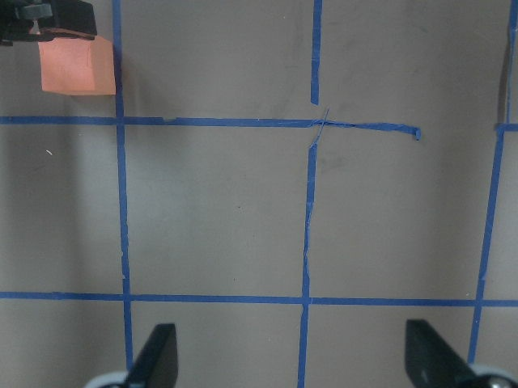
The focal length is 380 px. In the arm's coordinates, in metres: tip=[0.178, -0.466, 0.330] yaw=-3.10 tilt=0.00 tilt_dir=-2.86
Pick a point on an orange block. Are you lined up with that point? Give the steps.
Orange block: pixel (76, 65)
Where the gripper would land: (271, 213)
Offset right in the image: about -0.207 m
Offset up in the image: about 0.177 m
Image right, in the arm's axes = (cos(yaw), sin(yaw)) = (cos(-3.10), sin(-3.10)) = (-0.999, -0.042)
Image up, in the arm's axes = (-sin(yaw), cos(yaw)) = (0.042, -0.999)
Move = offset right * image right + offset up * image up = -0.207 * (-0.999, -0.042) + 0.177 * (0.042, -0.999) = (0.214, -0.168) m
New position = tip + move = (0.178, -0.466) + (0.214, -0.168) = (0.392, -0.634) m
Length of the move = sqrt(0.214^2 + (-0.168)^2) = 0.272 m
Lined up (within 0.02 m)? 0.272 >= 0.02, so no
